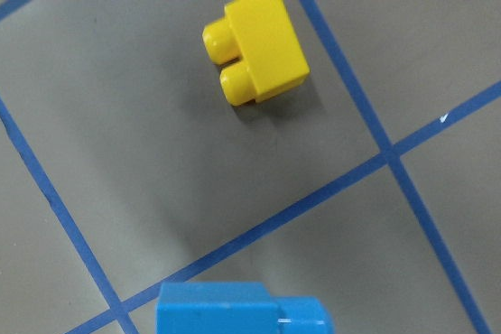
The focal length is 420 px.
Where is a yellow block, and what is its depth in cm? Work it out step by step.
Location: (255, 32)
Opposite edges: (216, 63), (294, 32)
Apparent span = sqrt((294 - 216)^2 + (63 - 32)^2) = 84 px
Real span ≈ 5.7 cm
Depth = focal length * real span / apparent span = 420 * 5.7 / 84 = 28.5 cm
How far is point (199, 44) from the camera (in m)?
0.314
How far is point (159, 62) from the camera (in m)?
0.316
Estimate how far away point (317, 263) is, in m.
0.325
